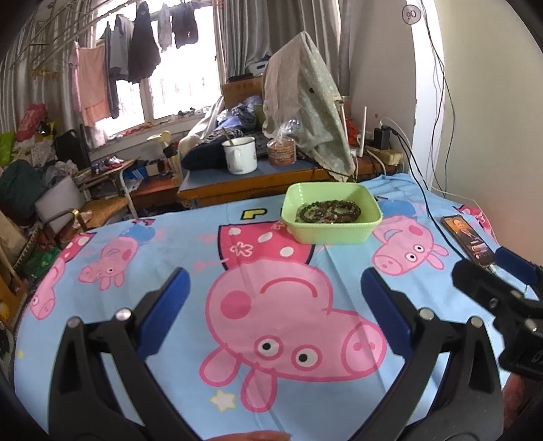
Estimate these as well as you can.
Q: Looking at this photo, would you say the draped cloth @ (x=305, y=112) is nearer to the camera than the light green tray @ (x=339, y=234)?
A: No.
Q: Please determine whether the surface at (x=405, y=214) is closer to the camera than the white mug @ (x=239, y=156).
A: Yes.
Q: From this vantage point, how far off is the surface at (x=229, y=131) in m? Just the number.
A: 0.664
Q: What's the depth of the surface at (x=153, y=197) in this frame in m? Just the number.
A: 1.499
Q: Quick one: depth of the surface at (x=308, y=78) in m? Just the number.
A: 0.458
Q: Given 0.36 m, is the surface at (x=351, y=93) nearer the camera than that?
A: No.
